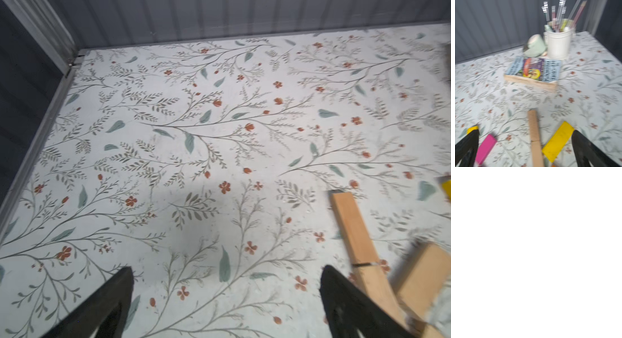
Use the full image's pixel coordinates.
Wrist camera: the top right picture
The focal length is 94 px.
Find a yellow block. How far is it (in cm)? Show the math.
Location: (558, 140)
Opposite edges: (546, 157), (570, 125)
Apparent size = √((570 - 546)² + (157 - 125)²) = 40 px
True size ≈ 9.1 cm
Depth = focal length × true size / apparent size = 94 × 9.1 / 40 = 21.4 cm
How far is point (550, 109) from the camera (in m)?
0.285
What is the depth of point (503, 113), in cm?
30.6
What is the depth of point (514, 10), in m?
0.404
